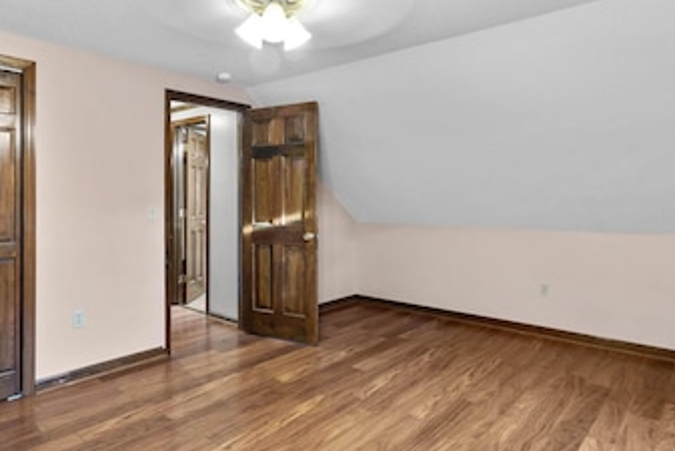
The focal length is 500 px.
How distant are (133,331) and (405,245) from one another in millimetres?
3070

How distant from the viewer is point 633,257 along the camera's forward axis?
14.0 ft

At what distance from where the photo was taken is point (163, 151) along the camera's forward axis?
3.79 meters

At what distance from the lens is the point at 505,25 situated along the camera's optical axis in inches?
113

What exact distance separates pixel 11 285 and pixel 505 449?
3.06 meters

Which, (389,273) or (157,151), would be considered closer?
(157,151)

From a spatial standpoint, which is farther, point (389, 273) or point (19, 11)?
point (389, 273)

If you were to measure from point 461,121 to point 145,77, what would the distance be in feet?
7.84

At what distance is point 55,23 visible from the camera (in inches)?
108

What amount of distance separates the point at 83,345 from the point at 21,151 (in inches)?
54.2

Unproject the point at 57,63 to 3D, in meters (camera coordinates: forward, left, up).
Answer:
(3.14, 1.87, 1.08)

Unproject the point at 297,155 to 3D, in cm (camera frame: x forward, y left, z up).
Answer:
(424, 37, 61)

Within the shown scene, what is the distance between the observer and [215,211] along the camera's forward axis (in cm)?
517

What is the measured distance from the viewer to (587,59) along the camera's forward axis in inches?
114

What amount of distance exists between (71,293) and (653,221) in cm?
433

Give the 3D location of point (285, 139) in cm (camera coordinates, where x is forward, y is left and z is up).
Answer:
(429, 48, 76)

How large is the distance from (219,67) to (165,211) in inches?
47.2

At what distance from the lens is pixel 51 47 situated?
10.2 ft

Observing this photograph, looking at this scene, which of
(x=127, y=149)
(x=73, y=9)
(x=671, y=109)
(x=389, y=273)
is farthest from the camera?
(x=389, y=273)

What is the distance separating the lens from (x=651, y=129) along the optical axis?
320cm

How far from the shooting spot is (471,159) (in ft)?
13.3

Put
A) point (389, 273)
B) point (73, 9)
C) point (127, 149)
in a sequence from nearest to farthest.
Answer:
1. point (73, 9)
2. point (127, 149)
3. point (389, 273)

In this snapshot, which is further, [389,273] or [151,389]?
[389,273]
